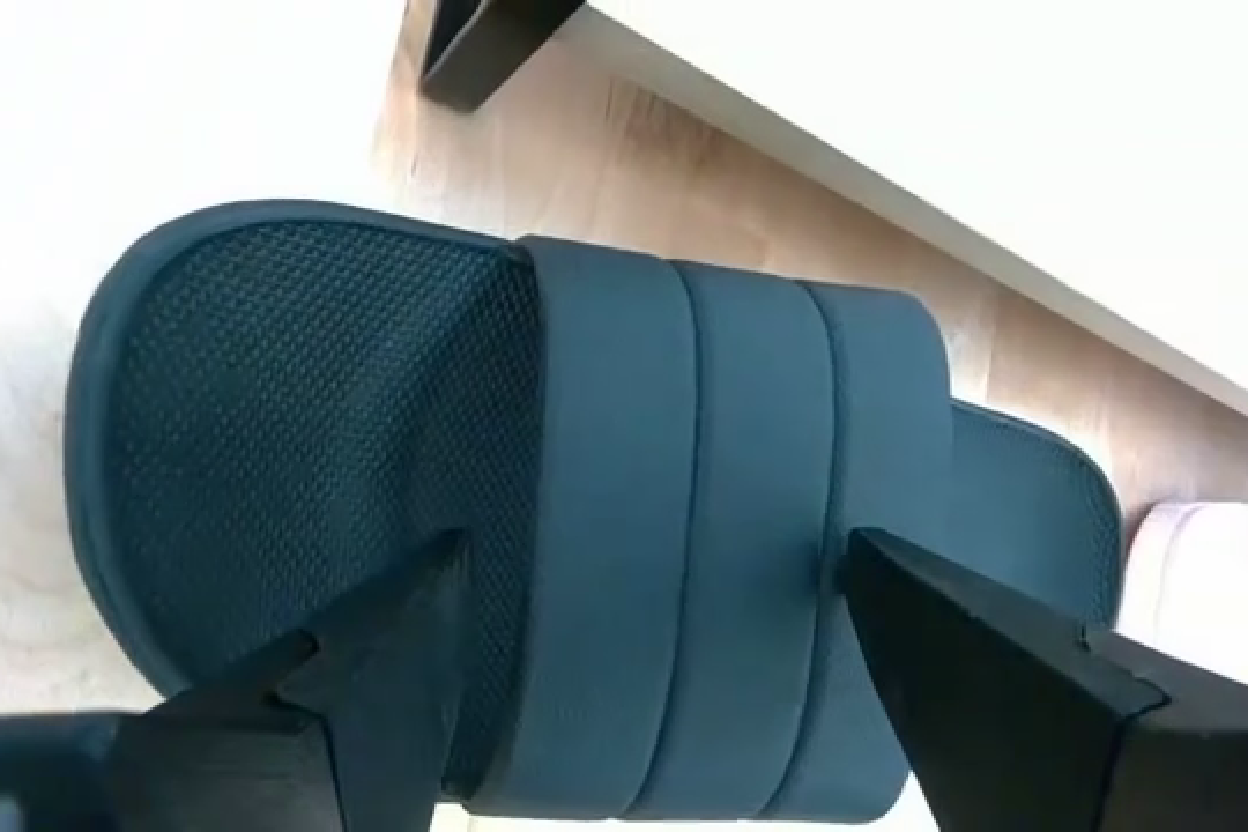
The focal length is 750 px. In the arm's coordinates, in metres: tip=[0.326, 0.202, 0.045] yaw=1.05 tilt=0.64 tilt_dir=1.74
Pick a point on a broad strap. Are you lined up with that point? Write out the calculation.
Broad strap: pixel (706, 532)
Where the gripper would land if it went straight down: (664, 555)
Error right in the image: about -0.005 m (measured in the arm's xy plane; from this camera angle, the point appears right of the landing spot)
Error up in the image: about 0.005 m
Image right, in the arm's axes = (cos(yaw), sin(yaw)) = (cos(1.05), sin(1.05)) = (0.498, 0.867)
Image up, in the arm's axes = (-sin(yaw), cos(yaw)) = (-0.867, 0.498)
Move = error right * image right + error up * image up = -0.005 * (0.498, 0.867) + 0.005 * (-0.867, 0.498) = (-0.007, -0.002) m
New position = tip + move = (0.326, 0.202) + (-0.007, -0.002) = (0.319, 0.200) m
Distance to move = sqrt((-0.007)^2 + (-0.002)^2) = 0.007 m
Lined up (within 0.02 m)? 0.007 < 0.02, so yes
